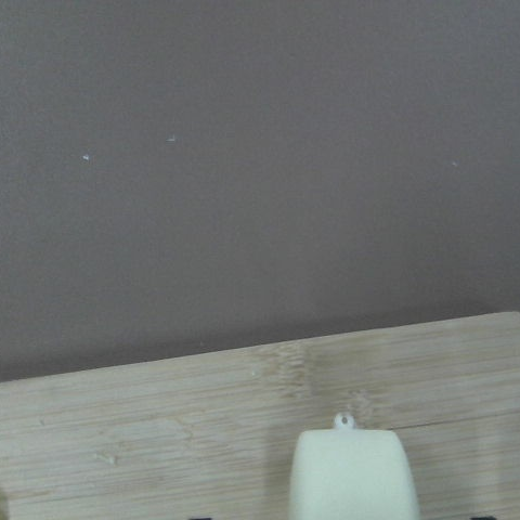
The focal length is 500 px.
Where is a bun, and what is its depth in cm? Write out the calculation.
Position in the image: (349, 478)
Edges: (291, 465), (410, 465)
Size in the image = 410 - 291 = 119 px
Real size ≈ 3.4 cm
Distance = focal length × real size / size in the image = 500 × 3.4 / 119 = 14.3 cm
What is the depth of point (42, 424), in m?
0.17
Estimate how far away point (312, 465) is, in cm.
14.1
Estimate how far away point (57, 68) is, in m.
0.21
